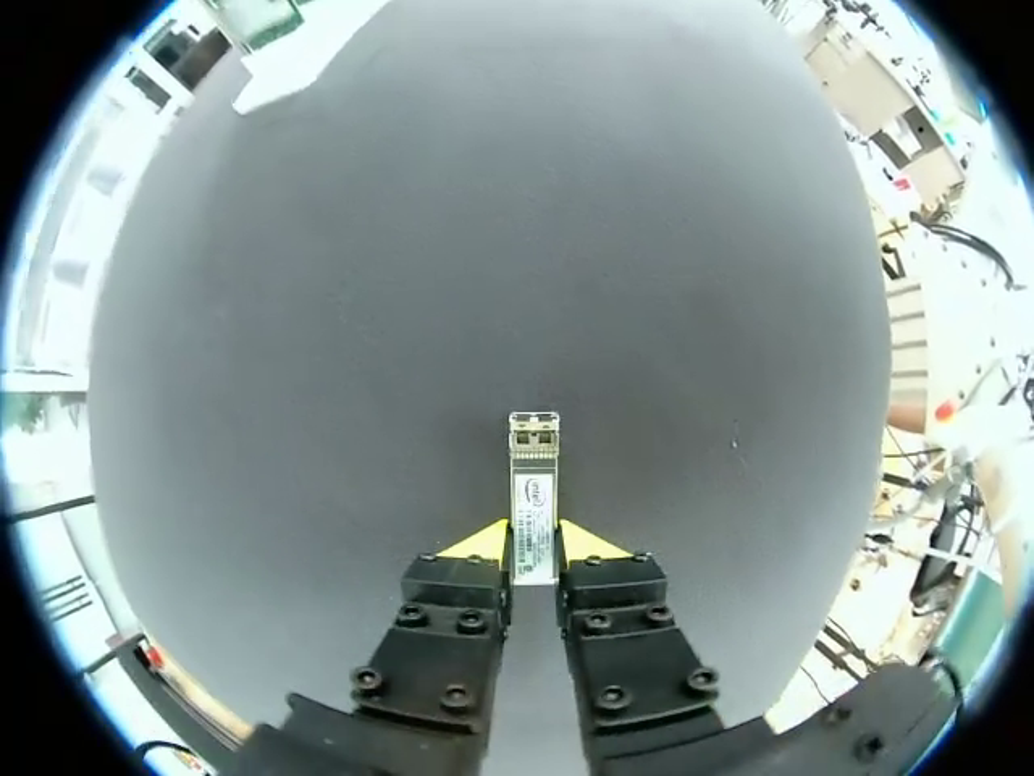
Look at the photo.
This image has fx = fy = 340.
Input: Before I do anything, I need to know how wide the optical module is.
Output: Probably around 1.4 centimetres.
